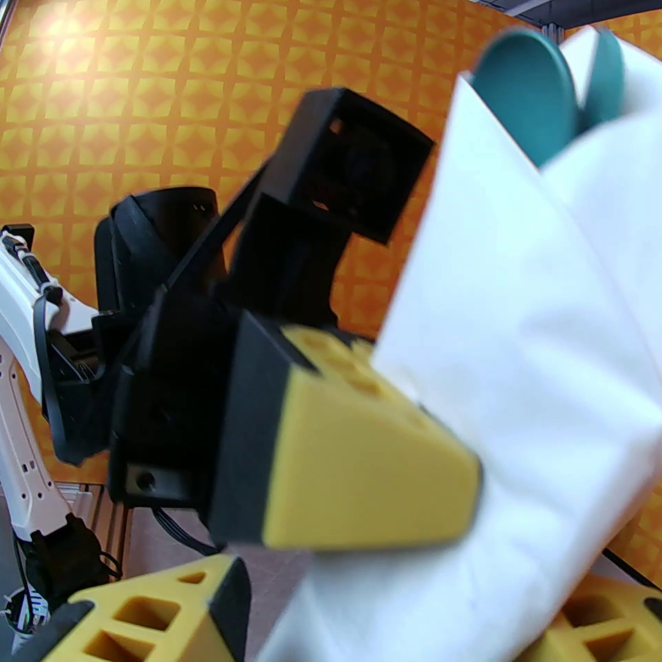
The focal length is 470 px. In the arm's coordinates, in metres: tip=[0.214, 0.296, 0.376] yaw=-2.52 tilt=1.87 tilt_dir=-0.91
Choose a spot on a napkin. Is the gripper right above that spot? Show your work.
Napkin: pixel (541, 321)
Going straight down, the gripper lands at: (370, 565)
Gap right in the image ≈ 0.018 m
Gap up in the image ≈ -0.015 m, after correcting for the viewing angle (in raw pixels, the point is above the landing spot)
Image right, in the arm's axes = (cos(yaw), sin(yaw)) = (cos(-2.52), sin(-2.52)) = (-0.813, -0.582)
Image up, in the arm's axes = (-sin(yaw), cos(yaw)) = (0.582, -0.813)
Move = gap right × image right + gap up × image up = 0.018 × (-0.813, -0.582) + (-0.015) × (0.582, -0.813) = (-0.023, 0.002) m
New position = tip + move = (0.214, 0.296) + (-0.023, 0.002) = (0.191, 0.298) m
Length of the move = √((-0.023)² + 0.002²) = 0.023 m
Lined up (within 0.02 m)? 0.023 ≥ 0.02, so no
